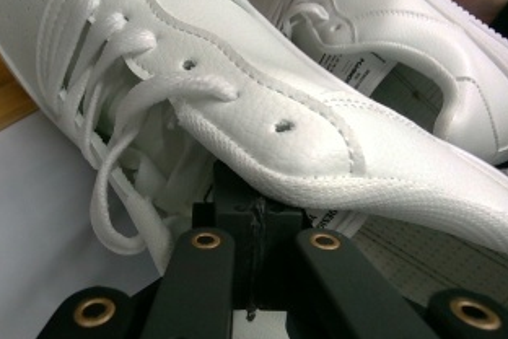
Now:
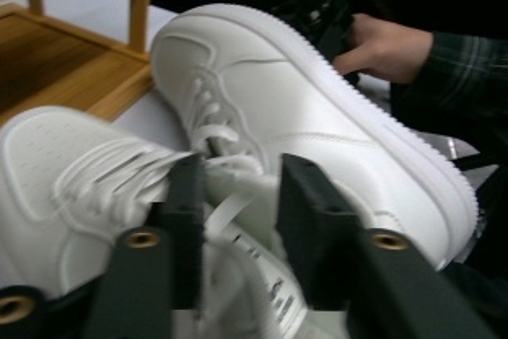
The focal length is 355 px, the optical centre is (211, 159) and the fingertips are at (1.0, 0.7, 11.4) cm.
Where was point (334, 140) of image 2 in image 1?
[423, 19]
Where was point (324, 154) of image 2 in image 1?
[413, 28]
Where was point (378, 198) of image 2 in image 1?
[461, 65]
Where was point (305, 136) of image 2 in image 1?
[396, 12]
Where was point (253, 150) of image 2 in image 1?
[343, 25]
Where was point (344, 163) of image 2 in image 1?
[430, 37]
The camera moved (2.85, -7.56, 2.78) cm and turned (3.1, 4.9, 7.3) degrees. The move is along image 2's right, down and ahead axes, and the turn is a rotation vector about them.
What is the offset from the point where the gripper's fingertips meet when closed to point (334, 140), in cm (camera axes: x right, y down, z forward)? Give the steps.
In image 1: (423, 19)
Lens distortion: small
Without the rotation = (423, 19) rotated by (-3.1, -4.9, -7.3) degrees = (363, 24)
Disparity in y = 24 − 140 = -116 px
Pixels from centre = 24 − 159 = -135 px
Depth = (focal length × move down − pixels from centre × move ahead) / disparity = (355 × (-7.56) − (-135) × 2.78) / (-116) = (-2683.8 − (-375.3)) / (-116) = -2308.5 / (-116) = 19.9 cm
Right of the camera = (x − centre x) × depth / focal length = (334 − 211) × 19.9 / 355 = 6.9 cm
Down from the camera = (y − centre y) × depth / focal length = (140 − 159) × 19.9 / 355 = -1.1 cm
From the fingertips = (right, down, depth) − fingertips = (6.9, -1.1, 19.9) − (1.0, 0.7, 11.4) = (5.9, -1.8, 8.5) cm
Between the fingers? no
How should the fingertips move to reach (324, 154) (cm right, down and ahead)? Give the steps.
In image 1: (413, 28)
Lens distortion: small
Without the rotation = (413, 28) rotated by (-3.1, -4.9, -7.3) degrees = (356, 33)
Disparity in y = 33 − 154 = -121 px
Pixels from centre = 33 − 159 = -126 px
Depth = (focal length × move down − pixels from centre × move ahead) / disparity = (355 × (-7.56) − (-126) × 2.78) / (-121) = (-2683.8 − (-350.28)) / (-121) = -2333.52 / (-121) = 19.3 cm
Right of the camera = (x − centre x) × depth / focal length = (324 − 211) × 19.3 / 355 = 6.1 cm
Down from the camera = (y − centre y) × depth / focal length = (154 − 159) × 19.3 / 355 = -0.3 cm
From the fingertips = (right, down, depth) − fingertips = (6.1, -0.3, 19.3) − (1.0, 0.7, 11.4) = (5.1, -1.0, 7.9) cm
Between the fingers? no
